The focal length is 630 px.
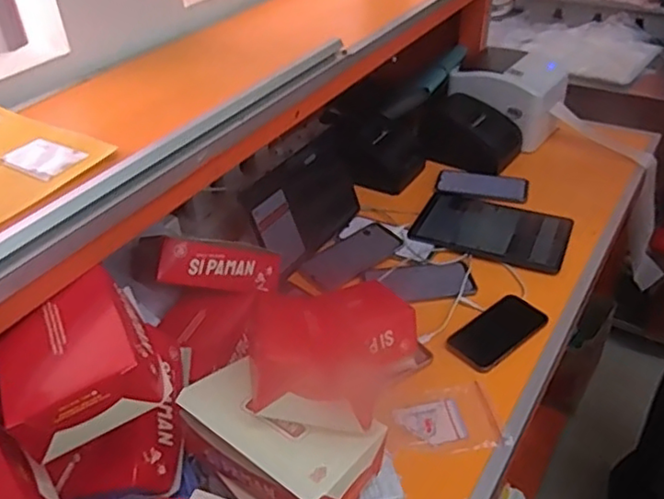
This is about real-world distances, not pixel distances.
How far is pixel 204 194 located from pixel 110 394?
1.747ft

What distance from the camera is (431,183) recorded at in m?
1.208

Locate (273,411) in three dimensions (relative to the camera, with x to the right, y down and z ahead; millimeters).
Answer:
(-53, 149, 574)

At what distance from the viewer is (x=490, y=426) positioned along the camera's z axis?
760 millimetres

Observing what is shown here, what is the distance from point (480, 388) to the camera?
806mm

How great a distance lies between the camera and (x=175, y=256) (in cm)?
82.4

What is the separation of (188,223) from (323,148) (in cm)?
28.8

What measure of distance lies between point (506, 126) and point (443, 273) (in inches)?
17.11

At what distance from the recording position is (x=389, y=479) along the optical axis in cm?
70.1

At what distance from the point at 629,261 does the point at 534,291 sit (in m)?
0.626

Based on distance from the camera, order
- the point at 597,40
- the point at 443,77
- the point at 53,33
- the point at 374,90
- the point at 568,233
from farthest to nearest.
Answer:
1. the point at 597,40
2. the point at 374,90
3. the point at 443,77
4. the point at 568,233
5. the point at 53,33

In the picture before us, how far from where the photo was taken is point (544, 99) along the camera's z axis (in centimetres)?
123.7

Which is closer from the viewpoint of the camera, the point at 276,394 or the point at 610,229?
the point at 276,394

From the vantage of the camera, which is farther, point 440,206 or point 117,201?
point 440,206

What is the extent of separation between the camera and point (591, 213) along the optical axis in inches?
44.05

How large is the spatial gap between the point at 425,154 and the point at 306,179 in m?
0.280

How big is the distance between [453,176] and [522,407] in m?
0.551

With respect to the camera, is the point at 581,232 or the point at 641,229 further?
the point at 641,229

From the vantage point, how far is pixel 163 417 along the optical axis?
672 millimetres

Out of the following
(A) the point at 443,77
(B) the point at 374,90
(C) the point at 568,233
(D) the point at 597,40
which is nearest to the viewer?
(C) the point at 568,233

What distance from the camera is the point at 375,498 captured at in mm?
683

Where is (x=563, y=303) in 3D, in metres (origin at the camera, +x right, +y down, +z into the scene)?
(0.337, 0.078, 0.913)

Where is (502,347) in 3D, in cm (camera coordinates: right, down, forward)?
(23.4, 13.4, 85.8)
